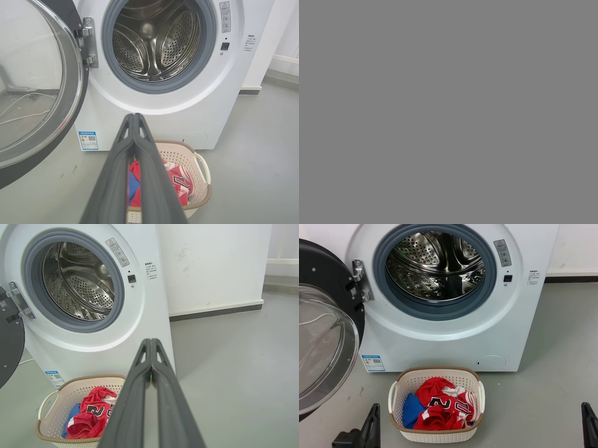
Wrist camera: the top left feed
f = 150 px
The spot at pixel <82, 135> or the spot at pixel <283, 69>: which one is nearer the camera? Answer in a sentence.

The closer one is the spot at pixel <82, 135>.

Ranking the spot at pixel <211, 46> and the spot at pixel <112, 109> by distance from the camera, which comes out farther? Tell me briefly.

The spot at pixel <112, 109>, I'd say.

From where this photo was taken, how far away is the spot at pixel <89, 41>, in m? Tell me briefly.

About 0.429m from the camera.

